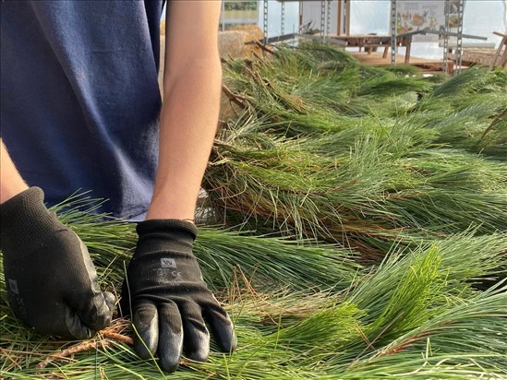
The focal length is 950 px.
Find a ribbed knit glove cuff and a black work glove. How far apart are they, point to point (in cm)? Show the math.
Ribbed knit glove cuff: at (167, 228), depth ≈ 134.6 cm
Black work glove: at (171, 297), depth ≈ 125.1 cm
Offset across the image ≈ 8.9 cm
Depth offset = 134.6 - 125.1 = 9.5 cm
Total distance = √(offset across the image² + depth offset²) = √(8.9² + 9.5²) = 13.0 cm
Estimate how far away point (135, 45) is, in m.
1.74
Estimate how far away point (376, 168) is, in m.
1.82
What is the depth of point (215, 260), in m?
1.47
